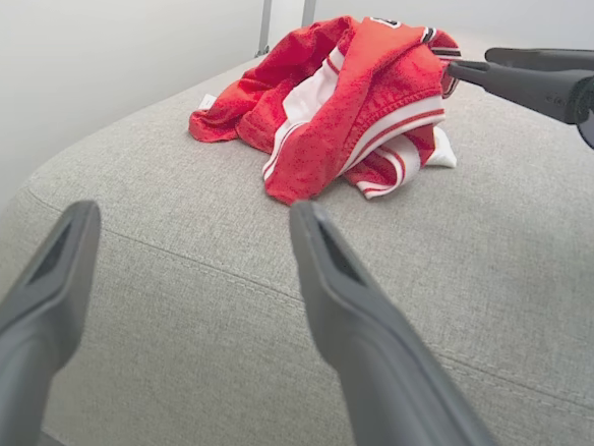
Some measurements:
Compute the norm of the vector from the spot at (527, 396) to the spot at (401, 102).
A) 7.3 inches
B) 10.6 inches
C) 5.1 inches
A) 7.3 inches
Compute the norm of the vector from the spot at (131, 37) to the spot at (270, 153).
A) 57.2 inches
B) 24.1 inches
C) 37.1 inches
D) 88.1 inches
B) 24.1 inches
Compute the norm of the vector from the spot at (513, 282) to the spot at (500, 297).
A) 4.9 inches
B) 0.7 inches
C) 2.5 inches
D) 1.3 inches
B) 0.7 inches
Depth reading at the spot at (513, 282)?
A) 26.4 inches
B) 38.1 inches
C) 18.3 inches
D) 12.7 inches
D) 12.7 inches
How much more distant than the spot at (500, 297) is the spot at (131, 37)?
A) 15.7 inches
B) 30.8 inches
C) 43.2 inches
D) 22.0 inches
D) 22.0 inches
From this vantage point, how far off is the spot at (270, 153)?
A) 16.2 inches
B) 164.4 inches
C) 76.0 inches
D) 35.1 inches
A) 16.2 inches
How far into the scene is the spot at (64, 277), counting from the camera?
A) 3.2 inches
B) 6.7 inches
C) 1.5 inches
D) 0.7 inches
A) 3.2 inches
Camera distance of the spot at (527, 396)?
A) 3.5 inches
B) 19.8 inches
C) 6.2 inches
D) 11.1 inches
D) 11.1 inches
